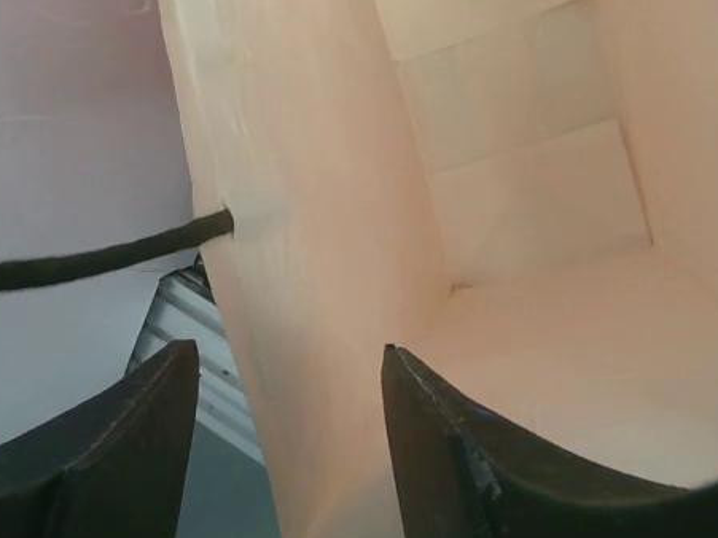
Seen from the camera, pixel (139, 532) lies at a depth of 91 millimeters.
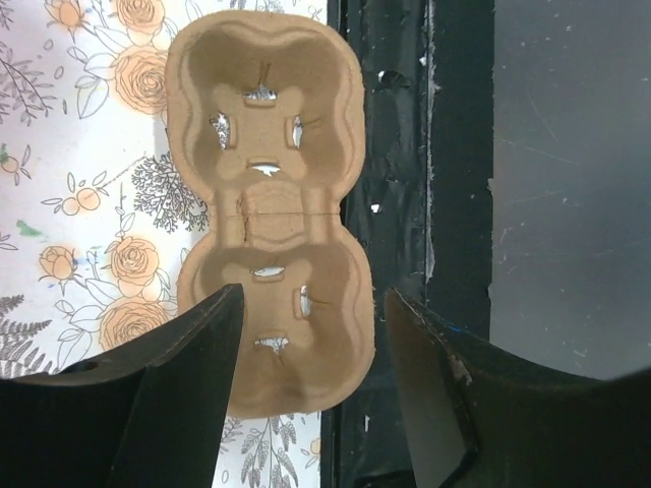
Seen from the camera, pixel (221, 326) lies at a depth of 118 millimeters.
